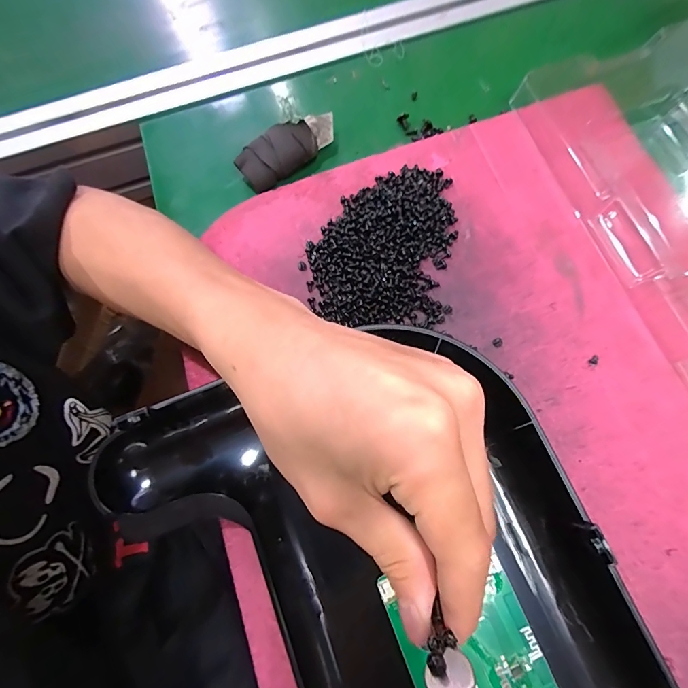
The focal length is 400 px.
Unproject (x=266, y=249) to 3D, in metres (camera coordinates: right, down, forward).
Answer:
(-0.051, -0.061, 0.259)

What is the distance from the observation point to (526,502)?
208mm

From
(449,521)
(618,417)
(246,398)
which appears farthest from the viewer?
(618,417)

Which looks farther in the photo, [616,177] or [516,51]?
[516,51]

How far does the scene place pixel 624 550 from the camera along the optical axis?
7.97 inches

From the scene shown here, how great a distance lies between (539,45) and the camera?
0.298 m

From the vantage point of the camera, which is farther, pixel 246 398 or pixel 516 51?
pixel 516 51

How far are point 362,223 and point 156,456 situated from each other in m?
0.180

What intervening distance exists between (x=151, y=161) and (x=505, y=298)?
0.886 ft

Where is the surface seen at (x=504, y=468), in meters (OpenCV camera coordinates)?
(0.086, 0.067, 0.212)

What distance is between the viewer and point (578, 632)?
0.624ft

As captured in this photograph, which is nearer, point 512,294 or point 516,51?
point 512,294

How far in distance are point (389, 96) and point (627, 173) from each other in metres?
0.174

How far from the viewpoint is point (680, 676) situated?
0.187m

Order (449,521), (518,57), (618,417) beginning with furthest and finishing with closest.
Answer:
(518,57)
(618,417)
(449,521)

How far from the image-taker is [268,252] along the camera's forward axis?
25.8 cm

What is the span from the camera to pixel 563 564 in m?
0.198

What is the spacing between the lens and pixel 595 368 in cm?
22.7

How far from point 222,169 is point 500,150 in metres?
0.196

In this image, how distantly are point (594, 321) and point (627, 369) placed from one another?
0.032 metres

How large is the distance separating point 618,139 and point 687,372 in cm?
15.8

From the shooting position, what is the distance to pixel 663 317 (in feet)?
0.759

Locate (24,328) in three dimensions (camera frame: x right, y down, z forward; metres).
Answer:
(-0.187, -0.009, 0.232)
